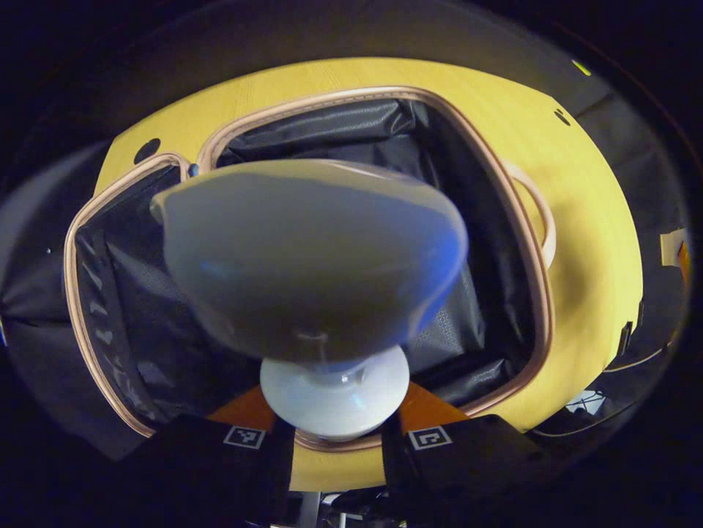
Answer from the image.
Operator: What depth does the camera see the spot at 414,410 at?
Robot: 0.088 m.
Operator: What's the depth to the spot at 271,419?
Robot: 0.078 m.
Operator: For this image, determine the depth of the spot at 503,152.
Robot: 0.360 m.
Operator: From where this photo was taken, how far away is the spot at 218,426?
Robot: 0.062 m.
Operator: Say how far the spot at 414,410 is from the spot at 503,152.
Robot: 0.520 m.
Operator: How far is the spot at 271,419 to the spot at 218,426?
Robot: 0.025 m.
